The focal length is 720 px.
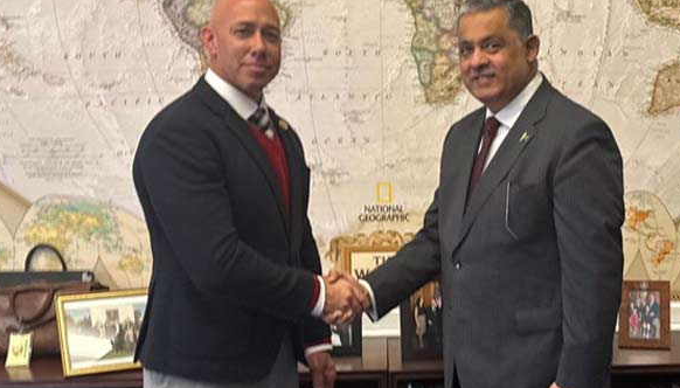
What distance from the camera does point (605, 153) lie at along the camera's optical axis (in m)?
1.55

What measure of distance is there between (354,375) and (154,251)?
30.2 inches

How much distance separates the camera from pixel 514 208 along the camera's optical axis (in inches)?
62.3

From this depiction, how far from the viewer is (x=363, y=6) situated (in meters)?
2.45

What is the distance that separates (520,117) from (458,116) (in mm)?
827

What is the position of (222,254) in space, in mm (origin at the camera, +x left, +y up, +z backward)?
(246, -126, -1502)

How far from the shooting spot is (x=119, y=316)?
7.31ft

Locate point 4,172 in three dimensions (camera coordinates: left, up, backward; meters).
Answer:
(1.17, 0.07, -2.52)

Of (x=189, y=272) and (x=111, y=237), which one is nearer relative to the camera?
(x=189, y=272)

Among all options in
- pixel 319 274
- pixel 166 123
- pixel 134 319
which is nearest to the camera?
pixel 166 123

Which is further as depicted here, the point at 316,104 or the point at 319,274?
the point at 316,104

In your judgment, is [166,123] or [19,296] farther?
[19,296]

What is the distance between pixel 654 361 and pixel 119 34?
2.01 metres

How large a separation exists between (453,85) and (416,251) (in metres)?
0.74

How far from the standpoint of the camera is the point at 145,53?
246 cm

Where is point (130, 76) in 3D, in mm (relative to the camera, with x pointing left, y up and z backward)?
(715, 401, -2466)

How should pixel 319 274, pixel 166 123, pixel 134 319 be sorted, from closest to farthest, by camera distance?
pixel 166 123
pixel 319 274
pixel 134 319

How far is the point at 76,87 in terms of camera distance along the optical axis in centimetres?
247

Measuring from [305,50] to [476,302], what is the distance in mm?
1181

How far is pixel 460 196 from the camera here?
1.75 metres

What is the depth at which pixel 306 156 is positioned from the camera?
8.21 ft

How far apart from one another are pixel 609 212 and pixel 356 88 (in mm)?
1166

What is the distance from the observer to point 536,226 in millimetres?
1576
